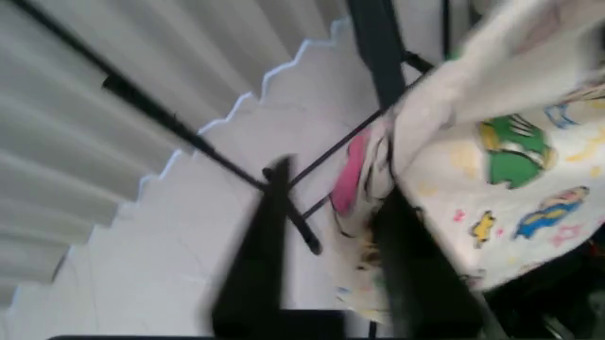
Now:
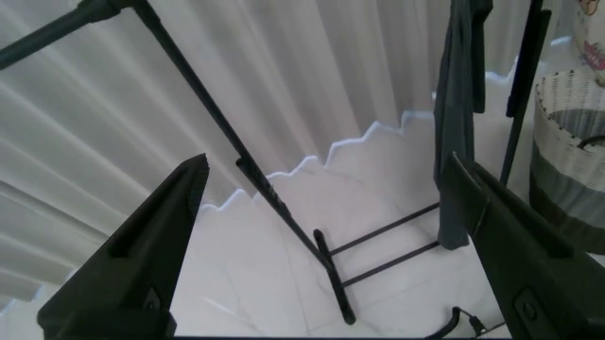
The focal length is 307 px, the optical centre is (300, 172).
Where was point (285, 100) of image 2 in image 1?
[191, 30]
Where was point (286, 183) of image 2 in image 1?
[225, 130]
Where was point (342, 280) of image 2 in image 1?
[302, 213]
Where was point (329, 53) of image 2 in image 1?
out of view
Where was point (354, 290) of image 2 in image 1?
[316, 219]
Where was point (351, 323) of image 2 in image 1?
[319, 253]
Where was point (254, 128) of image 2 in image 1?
[167, 73]
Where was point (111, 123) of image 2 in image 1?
out of view
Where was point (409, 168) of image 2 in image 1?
[349, 79]
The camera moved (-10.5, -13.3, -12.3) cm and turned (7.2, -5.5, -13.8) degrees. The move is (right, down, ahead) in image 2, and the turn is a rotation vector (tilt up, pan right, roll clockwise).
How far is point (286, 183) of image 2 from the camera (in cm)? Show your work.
Match in image 1: (225, 130)
Lens distortion: small
Without the rotation = (225, 130) rotated by (-7.2, 5.5, 13.8) degrees = (263, 156)
Disparity in y = 156 - 183 = -27 px
Pixels from centre = 156 - 172 = -16 px
Depth = (focal length · move down - pixels from centre · move ahead) / disparity = (307 · (-13.3) - (-16) · (-12.3)) / (-27) = (-4083.1 - 196.8) / (-27) = -4279.9 / (-27) = 158.5 cm
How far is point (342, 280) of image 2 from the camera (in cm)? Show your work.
Match in image 1: (302, 213)
Lens distortion: small
Without the rotation = (302, 213) rotated by (-7.2, 5.5, 13.8) degrees = (317, 256)
Disparity in x = 317 - 342 = -25 px
Pixels from centre = 317 - 300 = 17 px
Depth = (focal length · move right - pixels from centre · move ahead) / disparity = (307 · (-10.5) - 17 · (-12.3)) / (-25) = (-3223.5 - (-209.1)) / (-25) = -3014.4 / (-25) = 120.6 cm
